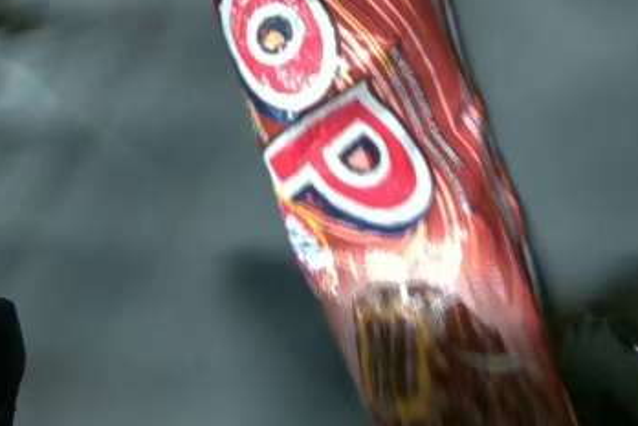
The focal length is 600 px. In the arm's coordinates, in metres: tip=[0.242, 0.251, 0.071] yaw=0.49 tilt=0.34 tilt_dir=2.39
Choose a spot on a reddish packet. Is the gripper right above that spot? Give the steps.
Reddish packet: at (396, 197)
Where the gripper would land: (302, 257)
Error right in the image ≈ 0.020 m
Error up in the image ≈ 0.016 m
Image right, in the arm's axes = (cos(yaw), sin(yaw)) = (cos(0.49), sin(0.49)) = (0.882, 0.471)
Image up, in the arm's axes = (-sin(yaw), cos(yaw)) = (-0.471, 0.882)
Move = error right × image right + error up × image up = 0.020 × (0.882, 0.471) + 0.016 × (-0.471, 0.882) = (0.010, 0.024) m
Goal = tip + move = (0.242, 0.251) + (0.010, 0.024) = (0.252, 0.275) m
Length of the move = √(0.010² + 0.024²) = 0.026 m
Lined up (within 0.02 m)? 0.026 ≥ 0.02, so no
